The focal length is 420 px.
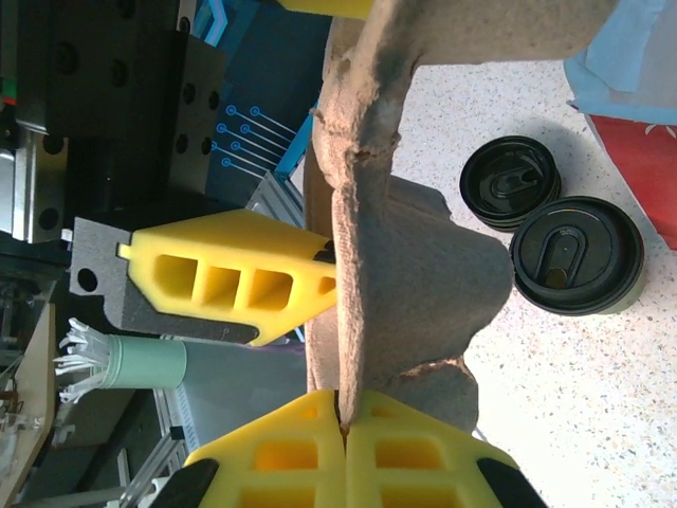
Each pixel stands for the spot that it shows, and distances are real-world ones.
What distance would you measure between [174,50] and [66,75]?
4.0cm

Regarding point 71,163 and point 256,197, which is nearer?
point 71,163

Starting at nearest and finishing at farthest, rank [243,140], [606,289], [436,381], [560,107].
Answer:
1. [436,381]
2. [606,289]
3. [560,107]
4. [243,140]

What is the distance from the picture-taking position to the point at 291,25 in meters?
0.685

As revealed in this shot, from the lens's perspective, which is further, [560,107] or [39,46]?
[560,107]

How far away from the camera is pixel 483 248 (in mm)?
106

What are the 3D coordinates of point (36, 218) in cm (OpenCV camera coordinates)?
(-7.7, -1.0, 10.4)

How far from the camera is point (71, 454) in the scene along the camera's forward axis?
309.9 centimetres

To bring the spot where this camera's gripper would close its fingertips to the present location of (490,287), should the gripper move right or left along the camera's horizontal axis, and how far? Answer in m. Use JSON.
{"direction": "right", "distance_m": 0.036}

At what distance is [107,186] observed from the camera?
11.5 cm

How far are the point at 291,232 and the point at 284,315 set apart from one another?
0.109 feet

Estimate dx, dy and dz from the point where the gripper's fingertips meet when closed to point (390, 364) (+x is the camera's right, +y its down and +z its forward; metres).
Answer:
(0.011, -0.009, 0.005)

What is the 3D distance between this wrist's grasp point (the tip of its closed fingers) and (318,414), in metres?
0.017

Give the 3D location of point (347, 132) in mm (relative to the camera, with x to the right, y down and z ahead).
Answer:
(1, -24, 80)

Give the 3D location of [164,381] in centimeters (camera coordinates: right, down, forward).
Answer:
(-37.4, 26.2, 87.7)

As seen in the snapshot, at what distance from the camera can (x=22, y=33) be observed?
0.283 ft

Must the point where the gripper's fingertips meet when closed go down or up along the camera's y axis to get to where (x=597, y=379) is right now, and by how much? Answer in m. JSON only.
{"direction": "down", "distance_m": 0.073}

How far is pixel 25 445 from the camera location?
1708 mm

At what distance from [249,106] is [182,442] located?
0.678m

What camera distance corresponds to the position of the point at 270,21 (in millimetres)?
665

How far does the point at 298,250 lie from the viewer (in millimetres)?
109

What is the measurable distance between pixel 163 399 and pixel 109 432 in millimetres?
2754

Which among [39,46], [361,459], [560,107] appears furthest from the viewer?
[560,107]

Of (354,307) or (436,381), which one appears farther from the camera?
(436,381)

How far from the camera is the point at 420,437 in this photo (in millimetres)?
70

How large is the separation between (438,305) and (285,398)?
23.76 inches
